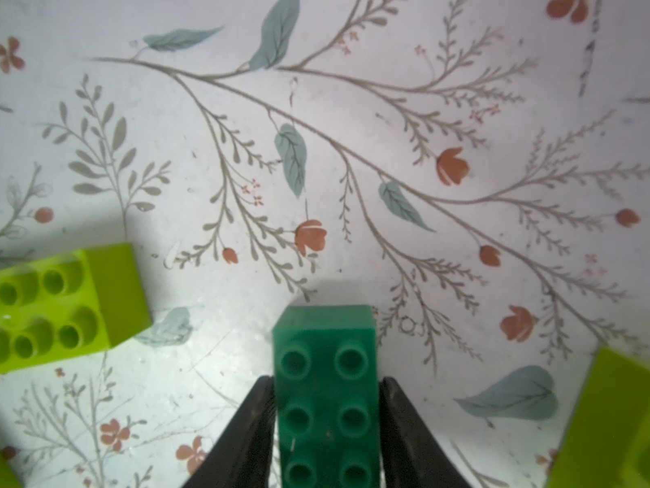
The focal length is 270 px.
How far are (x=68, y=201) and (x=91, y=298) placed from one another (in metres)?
0.044

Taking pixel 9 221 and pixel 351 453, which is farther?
pixel 9 221

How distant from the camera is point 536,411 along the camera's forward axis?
0.098m

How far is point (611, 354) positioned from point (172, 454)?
0.164 m

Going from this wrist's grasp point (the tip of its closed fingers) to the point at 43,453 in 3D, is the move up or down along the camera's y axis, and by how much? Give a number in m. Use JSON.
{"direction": "down", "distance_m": 0.033}

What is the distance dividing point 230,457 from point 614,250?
0.422 feet

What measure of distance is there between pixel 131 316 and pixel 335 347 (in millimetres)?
74

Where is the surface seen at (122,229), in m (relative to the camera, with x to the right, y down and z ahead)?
(-0.077, -0.005, 0.104)

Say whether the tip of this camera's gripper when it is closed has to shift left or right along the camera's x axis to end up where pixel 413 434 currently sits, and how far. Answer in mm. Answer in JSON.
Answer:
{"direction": "right", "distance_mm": 21}

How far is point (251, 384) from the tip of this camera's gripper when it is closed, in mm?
31

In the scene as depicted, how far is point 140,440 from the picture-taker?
0.113 metres

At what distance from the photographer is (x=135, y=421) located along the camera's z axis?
11.2cm

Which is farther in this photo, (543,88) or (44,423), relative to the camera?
(44,423)

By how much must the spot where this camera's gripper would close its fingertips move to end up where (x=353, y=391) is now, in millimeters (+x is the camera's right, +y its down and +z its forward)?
(7, -7, -13)

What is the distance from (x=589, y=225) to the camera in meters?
0.090

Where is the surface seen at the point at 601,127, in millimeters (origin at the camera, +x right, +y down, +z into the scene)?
(90, -35, 87)

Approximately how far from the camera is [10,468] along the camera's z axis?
4.68 inches

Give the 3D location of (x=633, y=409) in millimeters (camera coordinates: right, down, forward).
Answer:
(90, 45, 80)

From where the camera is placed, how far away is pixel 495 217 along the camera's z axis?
9.2 centimetres

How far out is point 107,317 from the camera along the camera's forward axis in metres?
0.089

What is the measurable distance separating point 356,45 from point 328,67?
11 millimetres

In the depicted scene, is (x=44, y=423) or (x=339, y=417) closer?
(x=339, y=417)

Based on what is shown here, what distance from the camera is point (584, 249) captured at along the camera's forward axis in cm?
9.1

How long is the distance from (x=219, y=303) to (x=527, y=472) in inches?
5.01

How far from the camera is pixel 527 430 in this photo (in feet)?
0.324
